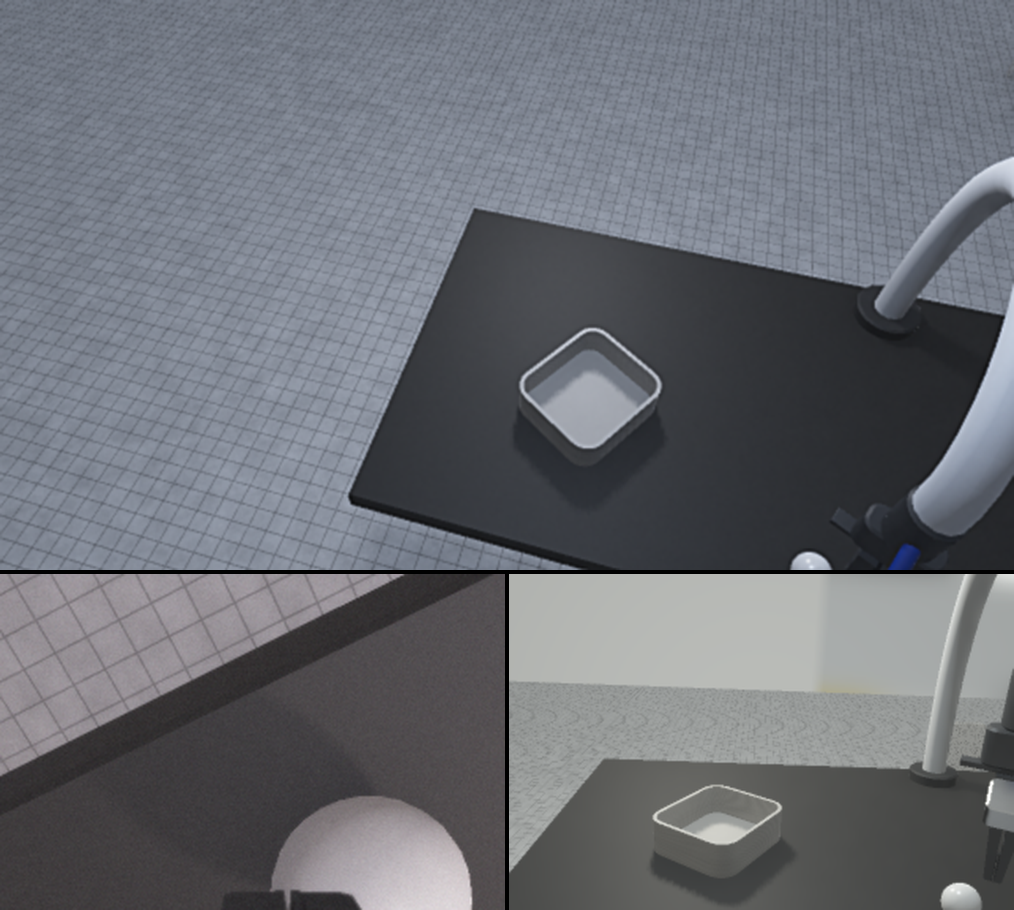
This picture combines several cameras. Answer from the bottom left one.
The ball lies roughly 48 mm from the fingertips.
